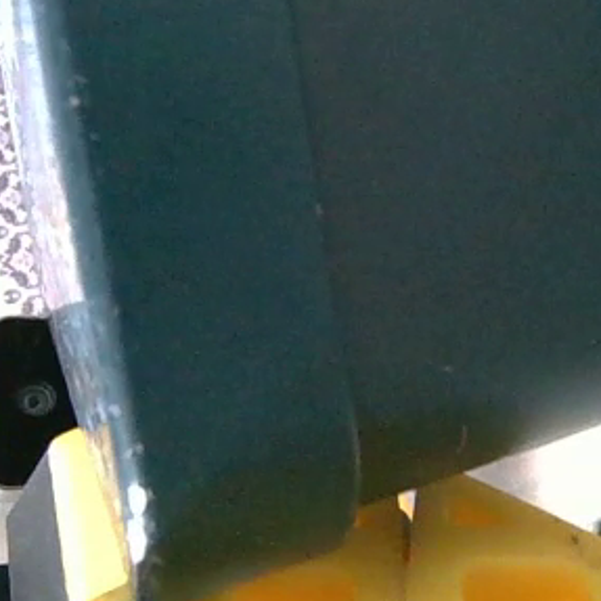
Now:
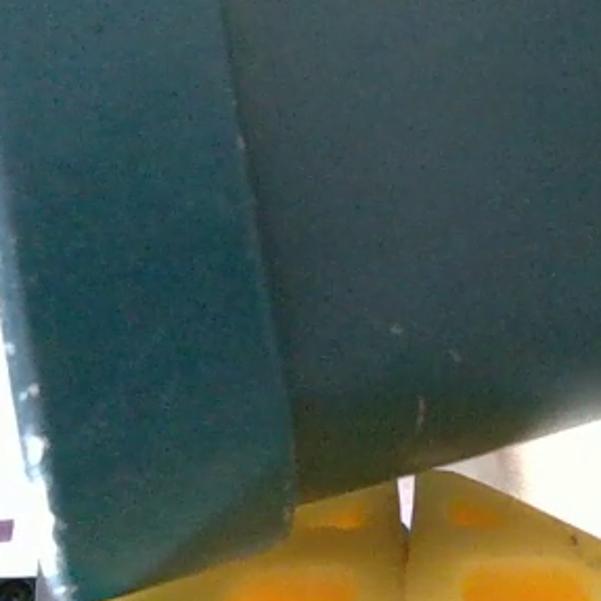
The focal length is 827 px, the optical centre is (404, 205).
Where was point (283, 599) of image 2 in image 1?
moved
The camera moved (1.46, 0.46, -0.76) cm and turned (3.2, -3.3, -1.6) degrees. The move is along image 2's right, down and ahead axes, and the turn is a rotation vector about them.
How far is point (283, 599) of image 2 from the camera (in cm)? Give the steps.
Match in image 1: it moved, so can't triangulate
Depth ≈ 7.2 cm
